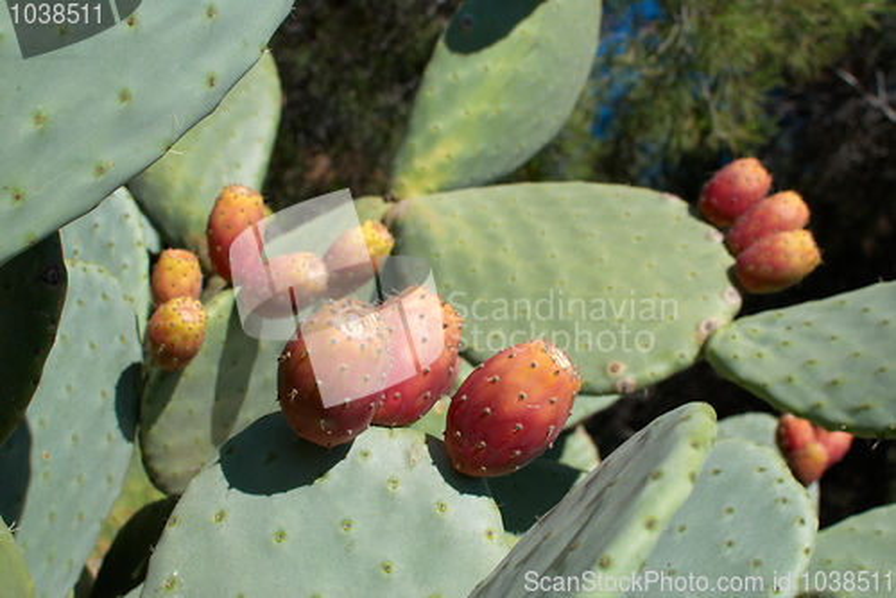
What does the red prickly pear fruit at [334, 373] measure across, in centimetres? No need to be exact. 5 cm
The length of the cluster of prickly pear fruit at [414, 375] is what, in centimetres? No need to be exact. 13 cm
